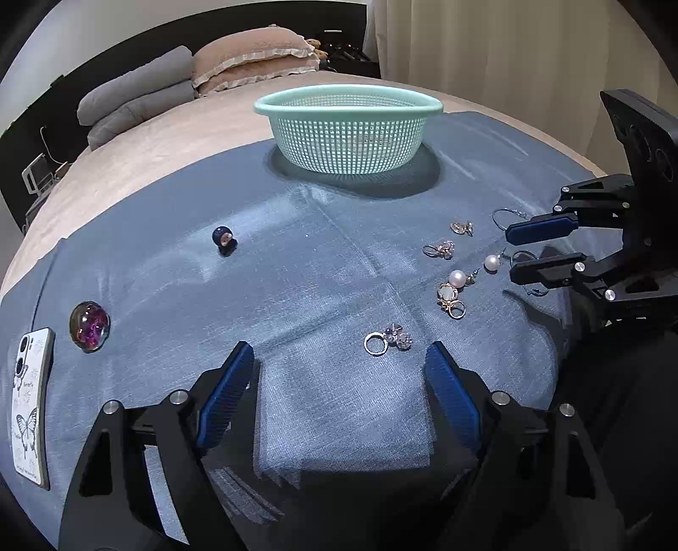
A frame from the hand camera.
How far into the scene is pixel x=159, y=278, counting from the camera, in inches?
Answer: 6.7 inches.
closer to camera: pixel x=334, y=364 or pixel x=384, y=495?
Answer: Pixel x=384, y=495.
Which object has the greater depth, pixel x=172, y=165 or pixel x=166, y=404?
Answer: Pixel x=172, y=165.
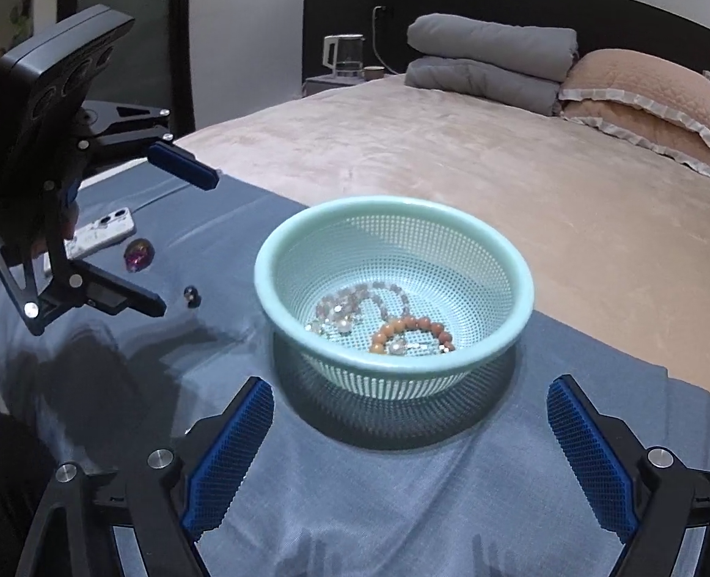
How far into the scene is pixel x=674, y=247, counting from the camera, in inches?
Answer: 16.4 inches.
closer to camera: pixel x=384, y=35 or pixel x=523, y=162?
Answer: Pixel x=523, y=162.
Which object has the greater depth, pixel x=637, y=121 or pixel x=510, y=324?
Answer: Pixel x=637, y=121.
